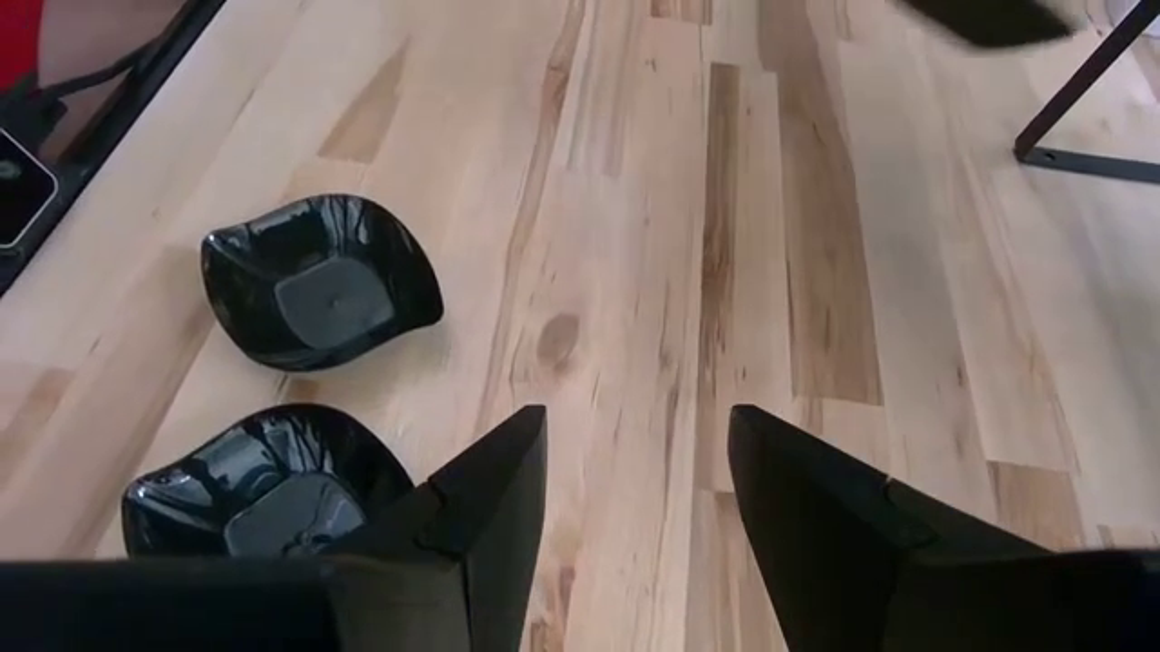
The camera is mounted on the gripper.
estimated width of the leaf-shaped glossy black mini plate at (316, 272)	86mm.
